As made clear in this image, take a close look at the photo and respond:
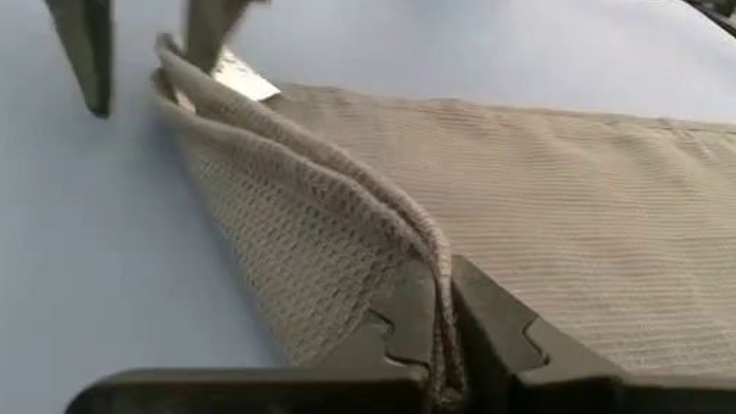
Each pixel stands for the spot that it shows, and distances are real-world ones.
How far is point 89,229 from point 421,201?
5.25 inches

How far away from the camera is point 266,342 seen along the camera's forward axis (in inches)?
6.10

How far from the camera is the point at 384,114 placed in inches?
10.64

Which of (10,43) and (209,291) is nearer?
(209,291)

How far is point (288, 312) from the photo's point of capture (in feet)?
0.49

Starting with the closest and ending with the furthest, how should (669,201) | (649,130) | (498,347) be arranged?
1. (498,347)
2. (669,201)
3. (649,130)

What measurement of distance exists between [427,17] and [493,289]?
36.7 cm

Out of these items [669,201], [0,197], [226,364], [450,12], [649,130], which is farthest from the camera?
[450,12]

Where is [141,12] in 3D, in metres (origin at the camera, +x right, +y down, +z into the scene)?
(-0.152, -0.132, 0.319)

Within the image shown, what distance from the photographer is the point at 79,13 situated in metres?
0.19

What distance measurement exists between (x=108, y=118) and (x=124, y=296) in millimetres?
108

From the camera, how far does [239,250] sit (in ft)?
0.56

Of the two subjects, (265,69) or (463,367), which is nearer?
(463,367)

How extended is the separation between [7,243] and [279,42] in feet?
0.67

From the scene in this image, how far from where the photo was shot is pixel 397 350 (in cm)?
6.3

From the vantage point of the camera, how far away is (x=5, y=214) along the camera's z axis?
7.00 inches

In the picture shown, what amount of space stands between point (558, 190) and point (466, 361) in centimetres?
18.5

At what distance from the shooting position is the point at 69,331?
14.9cm

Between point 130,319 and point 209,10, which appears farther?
point 209,10

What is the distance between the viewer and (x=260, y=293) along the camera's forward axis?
0.16 meters

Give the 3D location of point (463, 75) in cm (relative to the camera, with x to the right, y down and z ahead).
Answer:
(6.9, -9.4, 32.7)

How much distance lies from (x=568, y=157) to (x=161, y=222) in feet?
0.71

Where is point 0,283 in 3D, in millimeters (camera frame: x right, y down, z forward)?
(-118, 25, 157)
